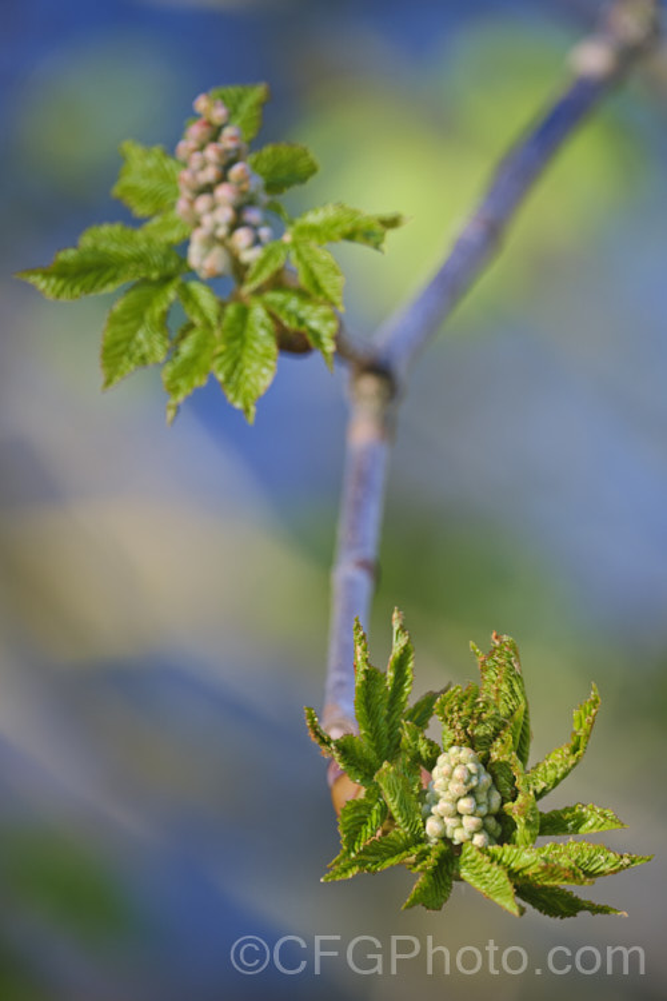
Planning a pinch grasp: is the flower bud cluster located at column 219, row 194 narrower than the 0.045 meters finger gap?
A. No B. Yes
Answer: B
Planning a pinch grasp: is the unfurling green leaf located at column 106, row 263 narrower than the 0.035 meters finger gap?
A. No B. Yes
Answer: B
Estimate how far from the lens the young leaf rosette located at column 216, row 247 is.
A. 0.744 meters B. 0.423 meters
Answer: B
How long would a straight line from the young leaf rosette located at column 216, row 247 to the unfurling green leaf located at column 106, row 263 be?
A. 0.015 meters B. 0.031 meters
Answer: B
